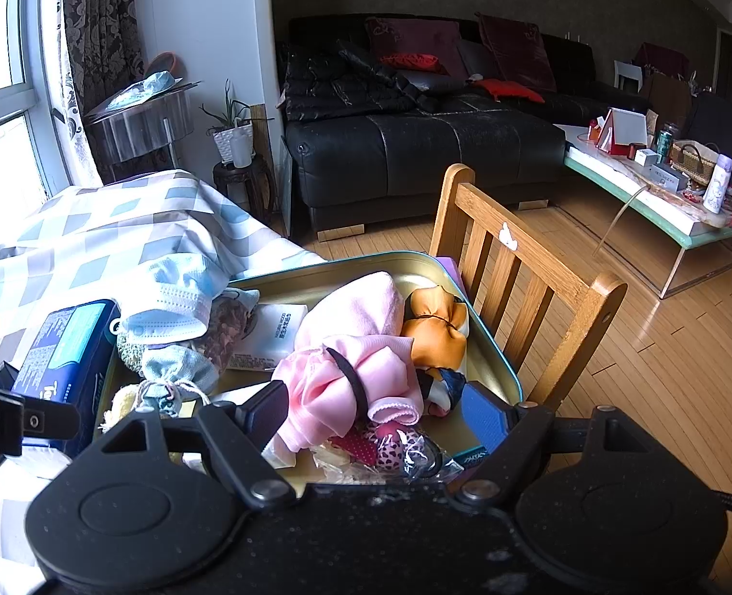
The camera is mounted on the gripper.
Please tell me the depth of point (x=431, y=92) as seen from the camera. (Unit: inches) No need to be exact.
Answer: 48
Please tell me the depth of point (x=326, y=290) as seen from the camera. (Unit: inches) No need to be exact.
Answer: 13
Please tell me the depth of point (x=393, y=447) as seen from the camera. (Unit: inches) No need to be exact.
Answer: 7
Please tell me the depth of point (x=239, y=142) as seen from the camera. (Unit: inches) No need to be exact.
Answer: 40
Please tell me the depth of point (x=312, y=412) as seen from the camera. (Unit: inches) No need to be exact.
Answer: 7
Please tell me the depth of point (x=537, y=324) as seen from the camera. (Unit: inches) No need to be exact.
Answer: 11
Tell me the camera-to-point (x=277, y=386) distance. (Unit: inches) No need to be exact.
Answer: 5
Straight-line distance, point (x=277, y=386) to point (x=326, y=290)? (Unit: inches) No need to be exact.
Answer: 9
